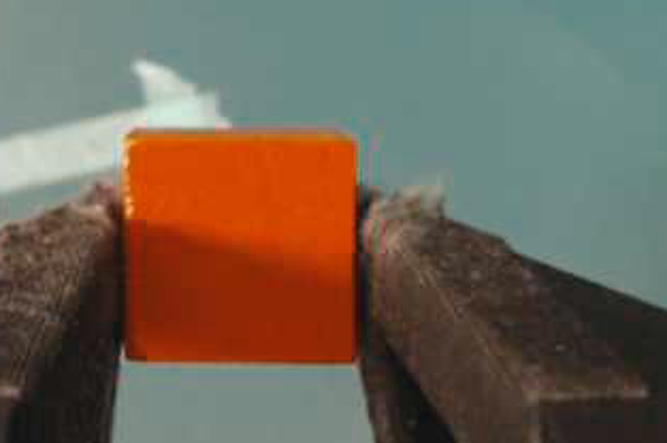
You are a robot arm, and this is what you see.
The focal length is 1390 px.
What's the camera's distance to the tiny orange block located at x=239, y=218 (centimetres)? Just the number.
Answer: 13.5
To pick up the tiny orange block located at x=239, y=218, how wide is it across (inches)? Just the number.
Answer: 0.9
